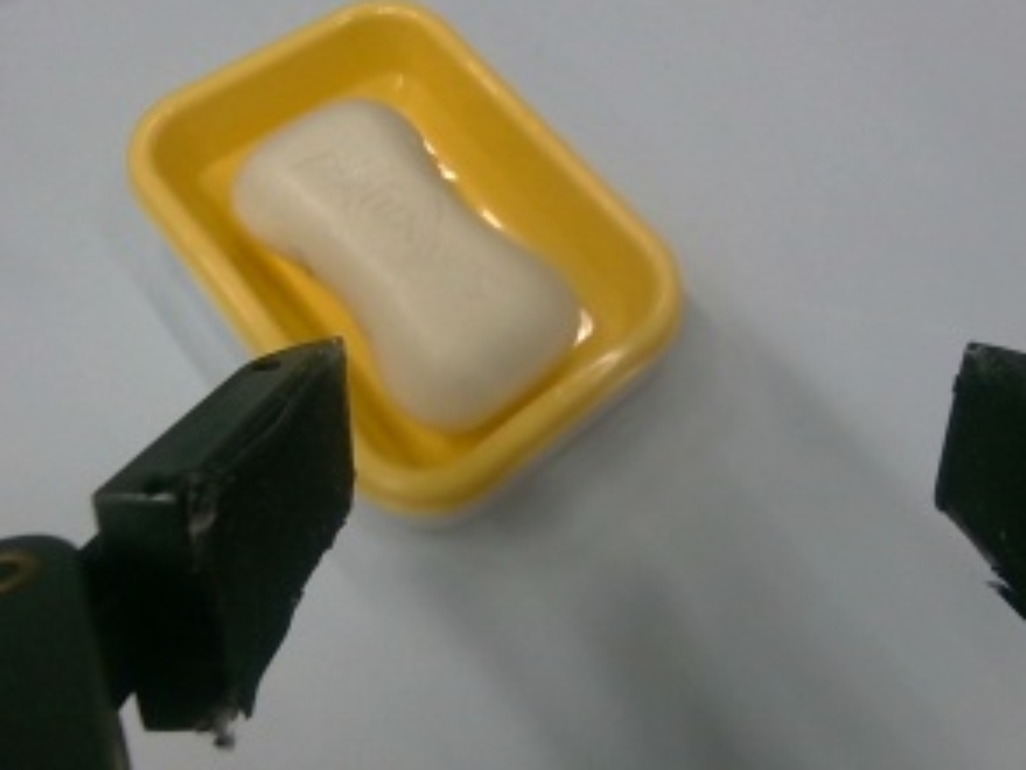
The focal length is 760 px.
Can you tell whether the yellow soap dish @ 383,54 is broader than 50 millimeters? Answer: Yes
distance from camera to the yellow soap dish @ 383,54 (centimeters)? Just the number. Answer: 21.9
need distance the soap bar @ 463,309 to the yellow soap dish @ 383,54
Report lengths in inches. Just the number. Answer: 3.7
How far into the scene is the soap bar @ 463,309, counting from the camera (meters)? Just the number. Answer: 0.173
